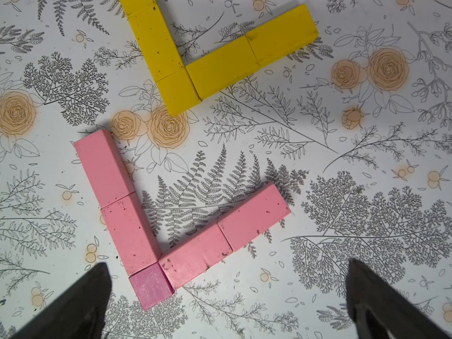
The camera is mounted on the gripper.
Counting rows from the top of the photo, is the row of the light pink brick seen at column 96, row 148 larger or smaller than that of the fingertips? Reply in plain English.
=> The row number is smaller for the light pink brick seen at column 96, row 148.
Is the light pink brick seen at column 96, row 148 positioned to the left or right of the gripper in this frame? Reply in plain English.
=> To line up with the light pink brick seen at column 96, row 148, the gripper must shift left.
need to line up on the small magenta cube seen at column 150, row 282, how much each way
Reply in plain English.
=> You point straight at the small magenta cube seen at column 150, row 282 after moving 2.7 inches to the left and 4.4 inches down.
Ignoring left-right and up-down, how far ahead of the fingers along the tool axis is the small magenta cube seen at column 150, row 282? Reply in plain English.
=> The forward distance from the fingertips along the approach axis to the small magenta cube seen at column 150, row 282 is 2.9 inches.
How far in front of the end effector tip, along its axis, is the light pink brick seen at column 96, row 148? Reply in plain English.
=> Counting only the direction the gripper points, the light pink brick seen at column 96, row 148 is ahead of the jaw tips by 4.9 inches.
